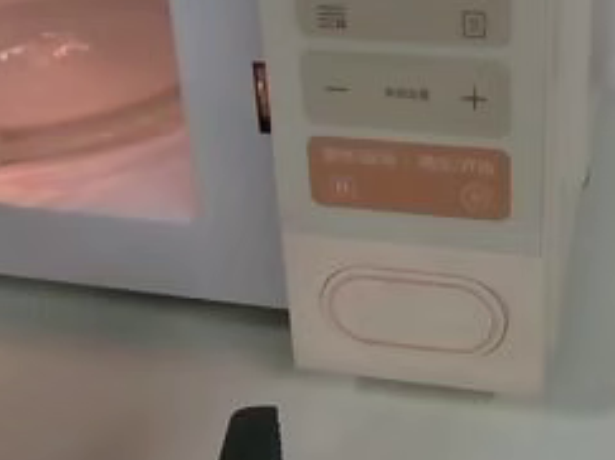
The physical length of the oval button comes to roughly 2 in.
